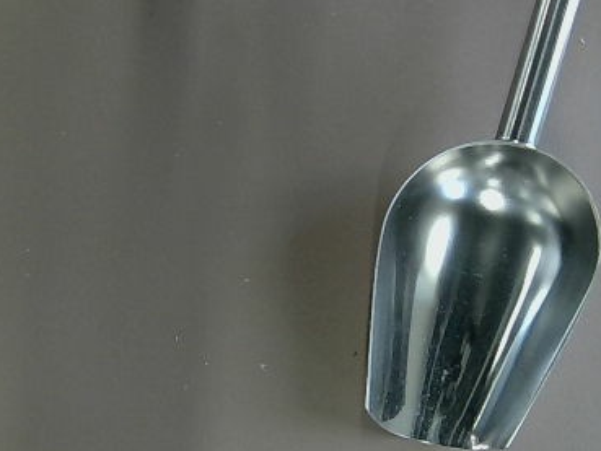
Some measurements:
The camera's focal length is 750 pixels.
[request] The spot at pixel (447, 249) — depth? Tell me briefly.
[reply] Looks like 0.345 meters.
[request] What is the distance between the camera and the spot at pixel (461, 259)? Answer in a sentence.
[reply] I'd say 0.345 meters.
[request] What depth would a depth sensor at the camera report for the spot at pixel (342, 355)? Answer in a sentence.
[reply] I'd say 0.365 meters.
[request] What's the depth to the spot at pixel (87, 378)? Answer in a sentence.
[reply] I'd say 0.365 meters.
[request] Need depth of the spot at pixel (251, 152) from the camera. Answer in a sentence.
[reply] The depth is 0.371 meters.
